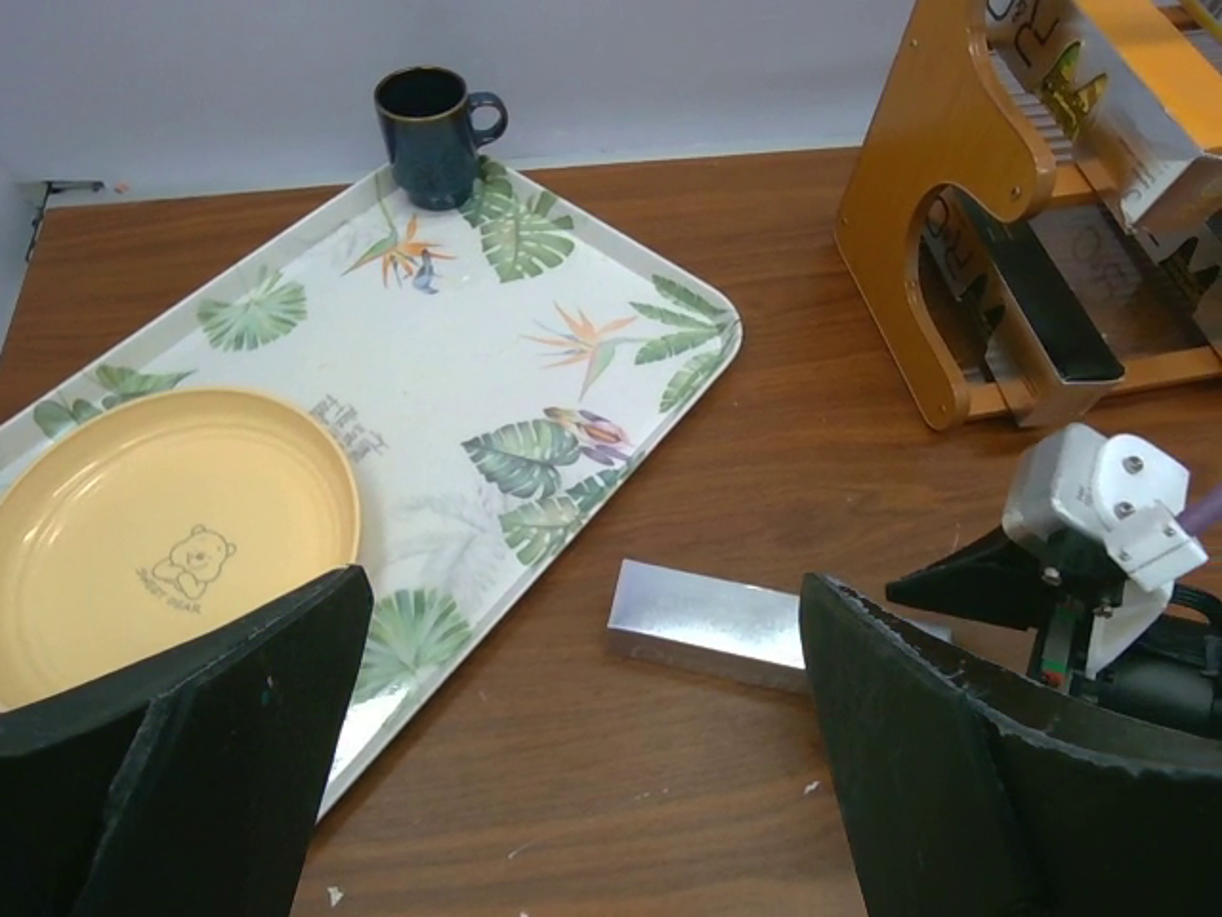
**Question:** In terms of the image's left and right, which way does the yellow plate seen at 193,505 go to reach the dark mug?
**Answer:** Right.

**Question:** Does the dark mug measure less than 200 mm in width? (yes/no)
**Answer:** Yes.

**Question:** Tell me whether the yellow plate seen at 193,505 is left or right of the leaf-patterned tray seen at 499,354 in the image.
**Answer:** Left.

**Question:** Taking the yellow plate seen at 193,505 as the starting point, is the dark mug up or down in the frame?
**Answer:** Up.

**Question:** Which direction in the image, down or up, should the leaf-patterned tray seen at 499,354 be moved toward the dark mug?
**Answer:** Up.

